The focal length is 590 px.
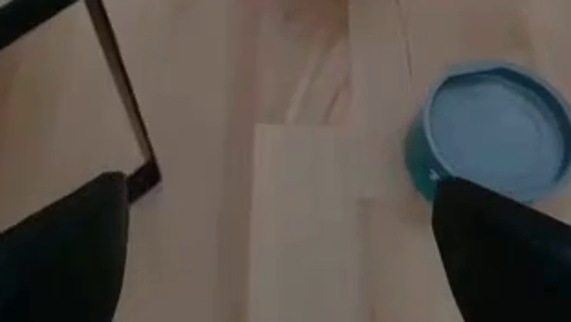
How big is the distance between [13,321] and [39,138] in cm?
22.0

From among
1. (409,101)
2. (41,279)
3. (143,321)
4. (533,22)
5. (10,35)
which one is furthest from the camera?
(533,22)

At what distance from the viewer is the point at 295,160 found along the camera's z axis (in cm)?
27.1

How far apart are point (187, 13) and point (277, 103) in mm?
68

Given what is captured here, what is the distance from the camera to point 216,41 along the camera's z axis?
11.42 inches

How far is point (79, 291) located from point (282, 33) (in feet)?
0.761

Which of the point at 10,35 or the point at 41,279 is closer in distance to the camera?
the point at 41,279

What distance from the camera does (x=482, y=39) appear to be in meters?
0.305

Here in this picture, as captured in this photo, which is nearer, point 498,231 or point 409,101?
point 498,231

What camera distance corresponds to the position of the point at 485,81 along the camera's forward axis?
0.860ft

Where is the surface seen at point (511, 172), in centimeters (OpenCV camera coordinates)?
(9.1, 0.4, 24.8)

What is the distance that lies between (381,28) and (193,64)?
0.322 ft

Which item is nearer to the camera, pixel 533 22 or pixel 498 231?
pixel 498 231

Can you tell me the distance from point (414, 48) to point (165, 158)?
5.32 inches

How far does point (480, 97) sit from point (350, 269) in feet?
0.302

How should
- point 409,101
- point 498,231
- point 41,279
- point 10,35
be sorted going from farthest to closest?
1. point 409,101
2. point 10,35
3. point 498,231
4. point 41,279

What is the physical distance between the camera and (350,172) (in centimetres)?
27.1

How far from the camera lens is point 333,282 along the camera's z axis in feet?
0.827

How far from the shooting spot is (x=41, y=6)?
0.126m

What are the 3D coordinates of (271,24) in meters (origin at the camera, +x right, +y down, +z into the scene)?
(-0.007, -0.069, 0.297)

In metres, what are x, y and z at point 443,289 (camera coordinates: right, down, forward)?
(0.065, 0.053, 0.255)

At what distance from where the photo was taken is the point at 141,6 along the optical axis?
0.965 ft

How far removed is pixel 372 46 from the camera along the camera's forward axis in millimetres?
297
